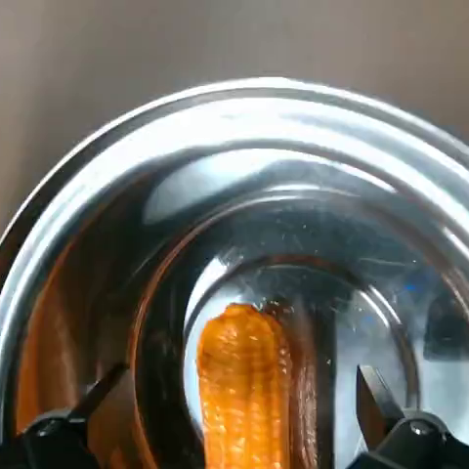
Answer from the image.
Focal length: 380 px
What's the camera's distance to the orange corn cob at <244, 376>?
Approximately 16.8 cm
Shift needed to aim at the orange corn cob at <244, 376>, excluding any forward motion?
Left by 0.2 cm, down by 0.9 cm
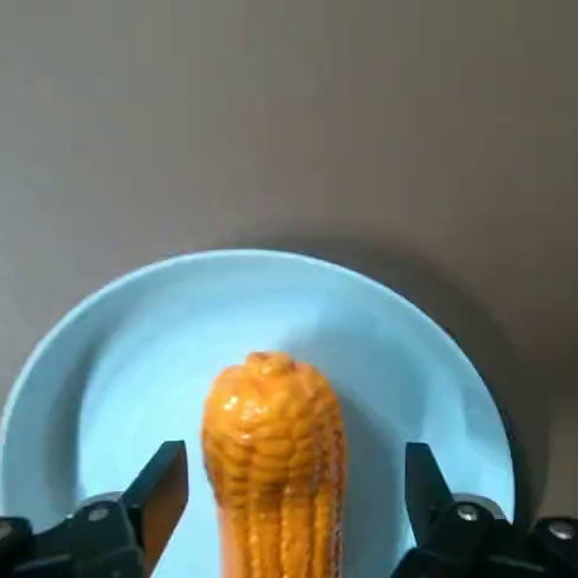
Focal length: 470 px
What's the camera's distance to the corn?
Approximately 13.4 cm
